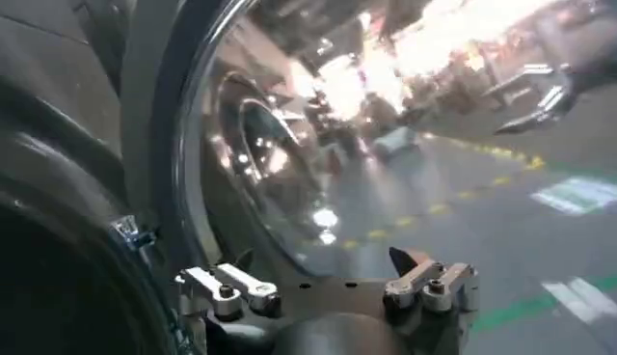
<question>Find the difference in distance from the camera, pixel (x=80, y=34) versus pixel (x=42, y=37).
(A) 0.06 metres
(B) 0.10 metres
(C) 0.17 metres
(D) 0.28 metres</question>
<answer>A</answer>
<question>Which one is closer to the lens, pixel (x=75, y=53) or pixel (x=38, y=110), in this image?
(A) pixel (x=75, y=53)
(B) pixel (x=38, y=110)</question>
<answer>B</answer>
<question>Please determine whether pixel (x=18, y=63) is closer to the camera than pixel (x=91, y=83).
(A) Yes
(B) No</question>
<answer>A</answer>
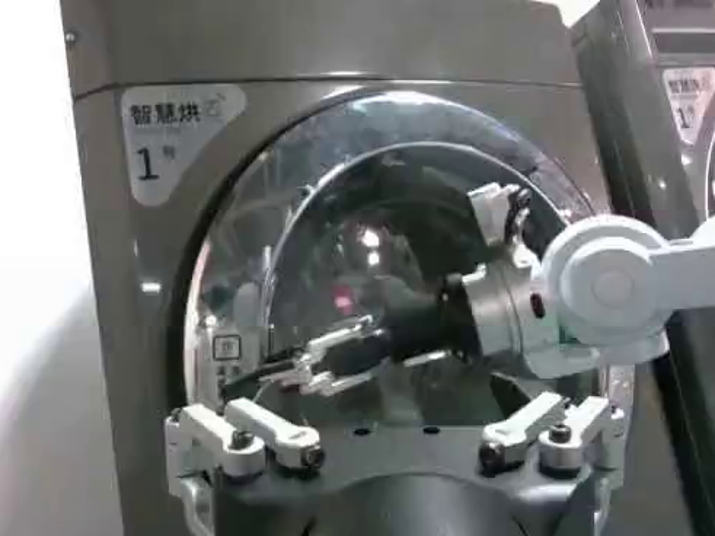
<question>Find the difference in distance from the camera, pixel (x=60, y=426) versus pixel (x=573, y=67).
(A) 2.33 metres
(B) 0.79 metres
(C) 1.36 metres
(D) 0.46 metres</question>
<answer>D</answer>
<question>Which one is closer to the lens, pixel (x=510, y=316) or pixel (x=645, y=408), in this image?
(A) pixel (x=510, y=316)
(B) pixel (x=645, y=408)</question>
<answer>A</answer>
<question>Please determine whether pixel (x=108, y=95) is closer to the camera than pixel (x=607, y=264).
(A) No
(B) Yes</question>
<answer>A</answer>
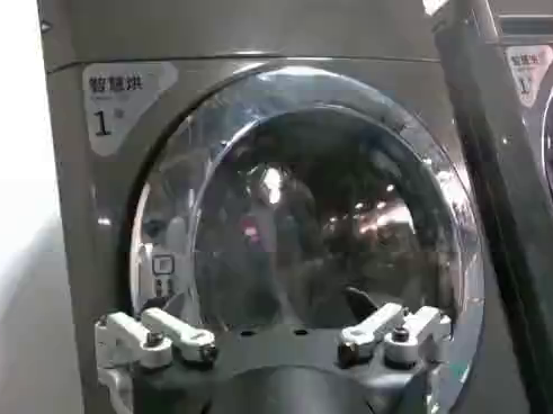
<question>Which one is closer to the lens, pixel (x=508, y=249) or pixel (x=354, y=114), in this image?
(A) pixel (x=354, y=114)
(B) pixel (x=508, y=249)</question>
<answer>A</answer>
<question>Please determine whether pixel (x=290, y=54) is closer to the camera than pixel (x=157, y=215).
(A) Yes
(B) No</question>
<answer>B</answer>
